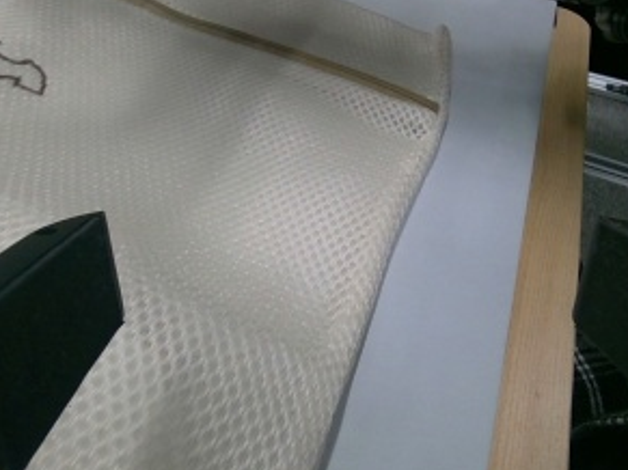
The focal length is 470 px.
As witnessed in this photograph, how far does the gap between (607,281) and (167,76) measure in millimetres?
213

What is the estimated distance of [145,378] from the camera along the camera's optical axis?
129 millimetres

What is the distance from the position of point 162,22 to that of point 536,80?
0.708ft

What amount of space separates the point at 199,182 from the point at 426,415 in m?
0.124

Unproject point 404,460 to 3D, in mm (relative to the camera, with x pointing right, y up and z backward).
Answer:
(28, -71, -145)

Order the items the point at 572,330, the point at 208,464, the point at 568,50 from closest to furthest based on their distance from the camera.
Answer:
the point at 208,464 → the point at 572,330 → the point at 568,50

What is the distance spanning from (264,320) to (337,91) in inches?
5.38

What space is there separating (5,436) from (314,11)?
272 mm

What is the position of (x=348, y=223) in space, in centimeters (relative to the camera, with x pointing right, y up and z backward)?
(1.4, 0.5, -18.9)

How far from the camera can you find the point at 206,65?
0.240 metres

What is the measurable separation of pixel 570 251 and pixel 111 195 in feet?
0.682

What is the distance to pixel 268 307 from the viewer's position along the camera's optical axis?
15.6cm

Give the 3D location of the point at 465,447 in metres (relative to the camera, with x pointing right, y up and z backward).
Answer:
(0.049, -0.069, -0.150)

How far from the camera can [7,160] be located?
0.575 feet

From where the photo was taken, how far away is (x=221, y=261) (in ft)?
0.548

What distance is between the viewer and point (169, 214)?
18.0 centimetres

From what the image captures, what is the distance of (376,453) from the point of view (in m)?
0.145

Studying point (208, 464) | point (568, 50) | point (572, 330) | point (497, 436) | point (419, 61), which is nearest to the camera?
point (208, 464)

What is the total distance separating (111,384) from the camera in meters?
0.127

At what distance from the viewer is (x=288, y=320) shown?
15.5 cm

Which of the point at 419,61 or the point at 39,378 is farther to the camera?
the point at 419,61

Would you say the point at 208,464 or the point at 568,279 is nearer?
the point at 208,464

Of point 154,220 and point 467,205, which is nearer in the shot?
point 154,220
